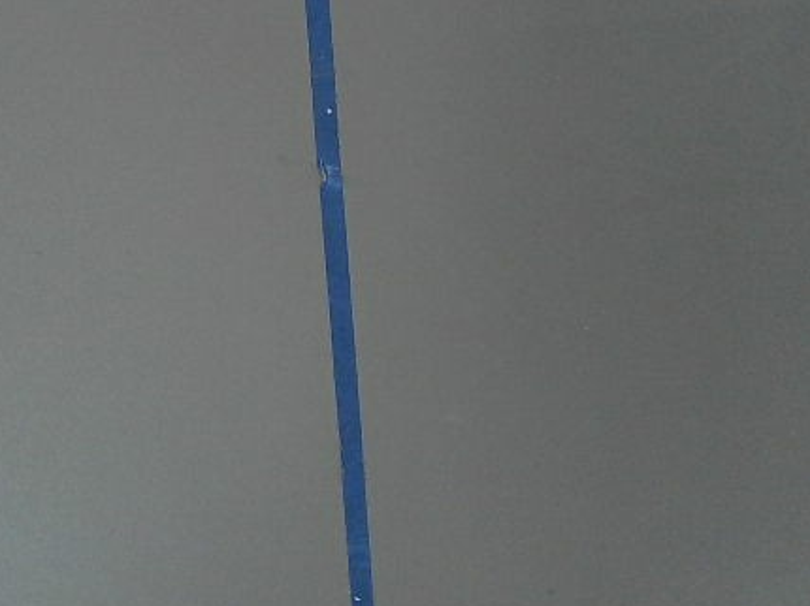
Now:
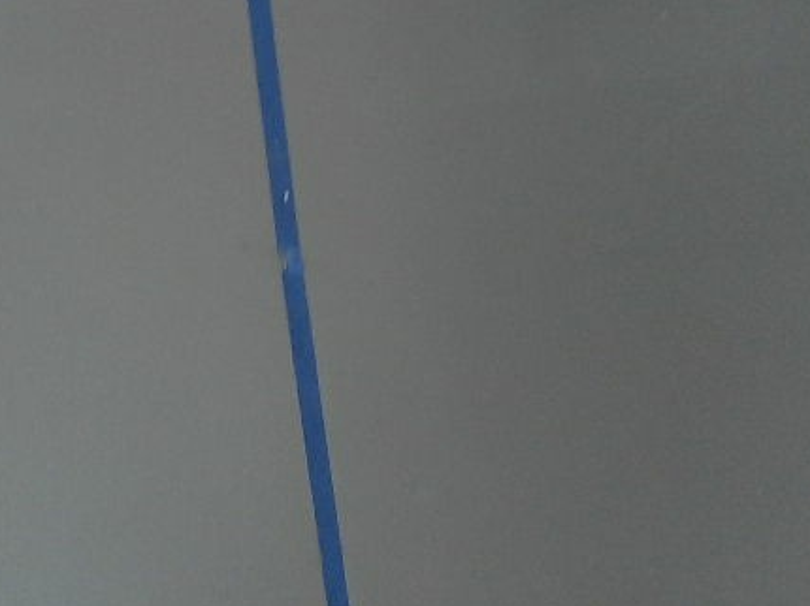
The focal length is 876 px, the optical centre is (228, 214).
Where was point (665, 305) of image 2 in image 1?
[704, 242]
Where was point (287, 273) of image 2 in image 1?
[325, 189]
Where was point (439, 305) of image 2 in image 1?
[476, 231]
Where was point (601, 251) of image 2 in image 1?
[643, 184]
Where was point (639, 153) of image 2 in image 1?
[688, 86]
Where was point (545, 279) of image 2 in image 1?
[585, 209]
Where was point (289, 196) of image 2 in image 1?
[332, 111]
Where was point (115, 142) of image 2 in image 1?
[156, 47]
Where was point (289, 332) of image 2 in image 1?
[322, 251]
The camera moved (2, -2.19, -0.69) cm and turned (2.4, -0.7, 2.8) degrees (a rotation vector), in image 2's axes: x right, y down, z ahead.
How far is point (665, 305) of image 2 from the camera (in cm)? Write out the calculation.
Same point in image 1: (704, 242)
Lens distortion: small
With the camera's turn undone = (704, 242) rotated by (-2.4, 0.7, -2.8) degrees = (720, 255)
Parallax in x = 720 - 665 = 55 px
Pixels from centre = 720 - 228 = 492 px
Depth = (focal length * move right - pixels from centre * move ahead) / parallax = (876 * 2 - 492 * (-0.69)) / 55 = (1752 - (-339.48)) / 55 = 2091.48 / 55 = 38.0 cm
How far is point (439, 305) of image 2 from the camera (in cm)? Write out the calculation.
Same point in image 1: (476, 231)
Lens distortion: small
With the camera's turn undone = (476, 231) rotated by (-2.4, 0.7, -2.8) degrees = (489, 255)
Parallax in x = 489 - 439 = 50 px
Pixels from centre = 489 - 228 = 261 px
Depth = (focal length * move right - pixels from centre * move ahead) / parallax = (876 * 2 - 261 * (-0.69)) / 50 = (1752 - (-180.09)) / 50 = 1932.09 / 50 = 38.6 cm
